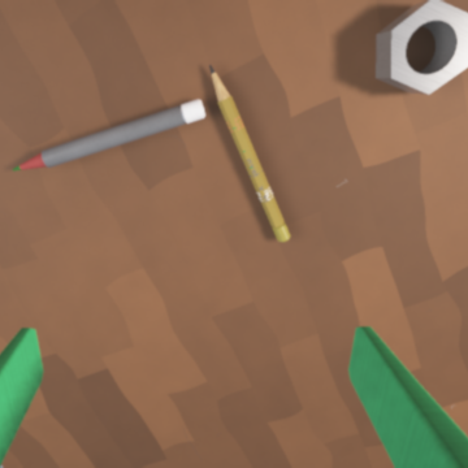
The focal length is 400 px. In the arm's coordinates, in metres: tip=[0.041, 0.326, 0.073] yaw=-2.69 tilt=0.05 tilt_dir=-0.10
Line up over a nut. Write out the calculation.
Nut: pixel (446, 53)
Going straight down, the gripper lands at: (203, 201)
Gap right in the image ≈ 0.105 m
Gap up in the image ≈ 0.070 m
Image right, in the arm's axes = (cos(yaw), sin(yaw)) = (cos(-2.69), sin(-2.69)) = (-0.900, -0.436)
Image up, in the arm's axes = (-sin(yaw), cos(yaw)) = (0.436, -0.900)
Move = gap right · image right + gap up · image up = 0.105 · (-0.900, -0.436) + 0.070 · (0.436, -0.900) = (-0.064, -0.109) m
Target = tip + move = (0.041, 0.326) + (-0.064, -0.109) = (-0.023, 0.217) m
Length of the move = √((-0.064)² + (-0.109)²) = 0.126 m
Lined up to begin with (within 0.02 m)? 0.126 ≥ 0.02, so no
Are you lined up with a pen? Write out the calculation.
Pen: pixel (117, 135)
Going straight down, the gripper lands at: (203, 201)
Gap right in the image ≈ -0.042 m
Gap up in the image ≈ 0.036 m
Image right, in the arm's axes = (cos(yaw), sin(yaw)) = (cos(-2.69), sin(-2.69)) = (-0.900, -0.436)
Image up, in the arm's axes = (-sin(yaw), cos(yaw)) = (0.436, -0.900)
Move = gap right · image right + gap up · image up = -0.042 · (-0.900, -0.436) + 0.036 · (0.436, -0.900) = (0.053, -0.014) m
Target = tip + move = (0.041, 0.326) + (0.053, -0.014) = (0.094, 0.312) m
Length of the move = √(0.053² + (-0.014)²) = 0.055 m
Lined up (within 0.02 m)? 0.055 ≥ 0.02, so no
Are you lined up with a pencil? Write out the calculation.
Pencil: pixel (250, 159)
Going straight down, the gripper lands at: (203, 201)
Gap right in the image ≈ 0.023 m
Gap up in the image ≈ 0.024 m
Image right, in the arm's axes = (cos(yaw), sin(yaw)) = (cos(-2.69), sin(-2.69)) = (-0.900, -0.436)
Image up, in the arm's axes = (-sin(yaw), cos(yaw)) = (0.436, -0.900)
Move = gap right · image right + gap up · image up = 0.023 · (-0.900, -0.436) + 0.024 · (0.436, -0.900) = (-0.010, -0.032) m
Target = tip + move = (0.041, 0.326) + (-0.010, -0.032) = (0.031, 0.294) m
Length of the move = √((-0.010)² + (-0.032)²) = 0.034 m
Lined up (within 0.02 m)? 0.034 ≥ 0.02, so no
